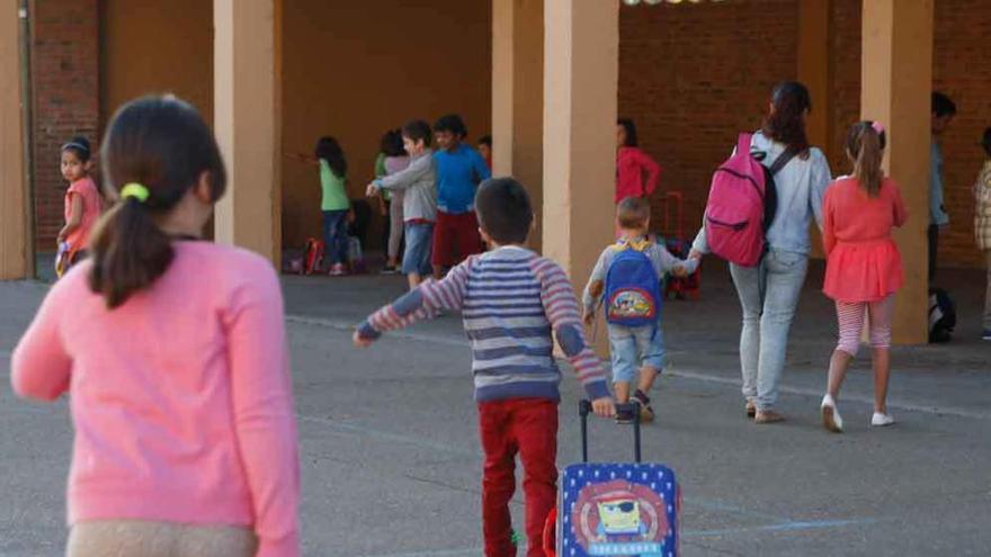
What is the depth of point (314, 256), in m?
21.719
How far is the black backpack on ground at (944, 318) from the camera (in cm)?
1486.7
